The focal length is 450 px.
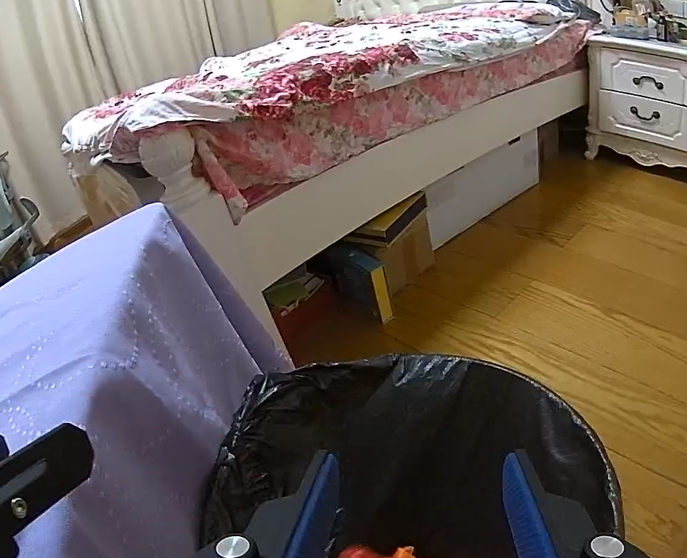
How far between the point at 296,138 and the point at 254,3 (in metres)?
2.834

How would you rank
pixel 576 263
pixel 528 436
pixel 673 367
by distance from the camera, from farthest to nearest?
pixel 576 263 → pixel 673 367 → pixel 528 436

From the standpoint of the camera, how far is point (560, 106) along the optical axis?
1.471 m

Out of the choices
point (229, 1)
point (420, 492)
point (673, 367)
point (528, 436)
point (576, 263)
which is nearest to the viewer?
point (528, 436)

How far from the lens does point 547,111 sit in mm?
1427

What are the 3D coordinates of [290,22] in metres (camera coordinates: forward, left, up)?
(3.126, 0.492, 2.033)

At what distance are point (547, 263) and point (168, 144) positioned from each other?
3.251 feet

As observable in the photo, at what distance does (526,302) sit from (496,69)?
2.231 feet

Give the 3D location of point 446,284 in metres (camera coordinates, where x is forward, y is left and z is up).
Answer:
(1.173, -0.272, -0.013)

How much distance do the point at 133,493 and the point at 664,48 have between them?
1.875 metres

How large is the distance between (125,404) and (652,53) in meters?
1.837

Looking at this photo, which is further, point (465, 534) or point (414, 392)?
point (414, 392)

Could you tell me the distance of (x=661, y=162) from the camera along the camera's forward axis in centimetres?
141.9

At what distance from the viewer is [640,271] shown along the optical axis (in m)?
1.037

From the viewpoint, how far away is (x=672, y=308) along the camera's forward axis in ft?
2.941

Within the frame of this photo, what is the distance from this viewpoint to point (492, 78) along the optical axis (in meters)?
1.148

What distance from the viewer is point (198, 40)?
108.24 inches

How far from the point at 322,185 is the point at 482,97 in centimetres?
57.4

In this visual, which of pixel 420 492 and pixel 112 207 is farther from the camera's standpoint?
pixel 112 207

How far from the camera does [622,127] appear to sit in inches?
58.02

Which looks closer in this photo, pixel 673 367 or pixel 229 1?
pixel 673 367

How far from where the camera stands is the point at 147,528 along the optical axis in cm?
19.8

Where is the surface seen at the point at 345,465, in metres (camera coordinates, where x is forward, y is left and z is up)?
(0.331, 0.002, -0.145)
